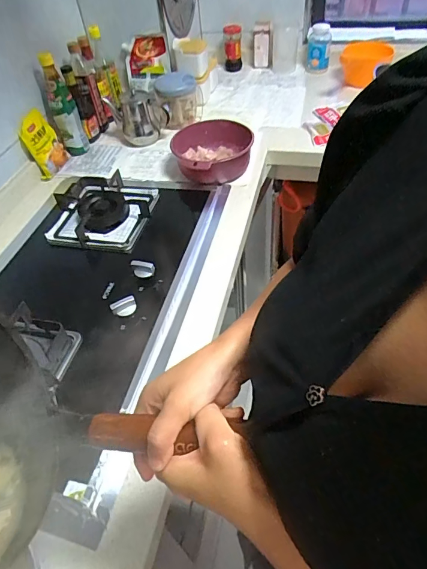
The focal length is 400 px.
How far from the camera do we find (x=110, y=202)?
92.5cm

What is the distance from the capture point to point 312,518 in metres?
0.294

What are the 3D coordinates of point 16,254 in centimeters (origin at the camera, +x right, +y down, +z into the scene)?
(-43.2, -6.6, 88.2)

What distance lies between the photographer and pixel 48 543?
0.500 metres

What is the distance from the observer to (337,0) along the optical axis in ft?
5.012

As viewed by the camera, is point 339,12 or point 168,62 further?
point 339,12

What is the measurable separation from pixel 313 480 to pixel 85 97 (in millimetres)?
1168

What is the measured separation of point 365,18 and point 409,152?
1.768 metres

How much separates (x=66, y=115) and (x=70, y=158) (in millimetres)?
125

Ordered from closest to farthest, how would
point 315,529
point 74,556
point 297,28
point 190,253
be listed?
point 315,529, point 74,556, point 190,253, point 297,28

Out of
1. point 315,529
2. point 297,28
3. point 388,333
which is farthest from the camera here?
point 297,28

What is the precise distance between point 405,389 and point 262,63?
5.173 feet

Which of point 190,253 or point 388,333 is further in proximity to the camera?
point 190,253

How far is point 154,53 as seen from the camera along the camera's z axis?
122.3cm

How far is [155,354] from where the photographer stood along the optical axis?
0.685 metres

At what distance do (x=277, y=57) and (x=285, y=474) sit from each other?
60.32 inches

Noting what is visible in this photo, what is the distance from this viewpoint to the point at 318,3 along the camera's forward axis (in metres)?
1.456

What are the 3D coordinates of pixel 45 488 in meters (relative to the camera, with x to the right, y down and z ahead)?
(-0.169, 0.205, 0.405)

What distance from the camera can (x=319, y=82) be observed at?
4.559 feet

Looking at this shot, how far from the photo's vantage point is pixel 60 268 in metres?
0.848

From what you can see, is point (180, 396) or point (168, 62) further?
point (168, 62)

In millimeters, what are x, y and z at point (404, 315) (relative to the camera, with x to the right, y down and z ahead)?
(104, 17, 219)

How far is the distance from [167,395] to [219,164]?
761 millimetres
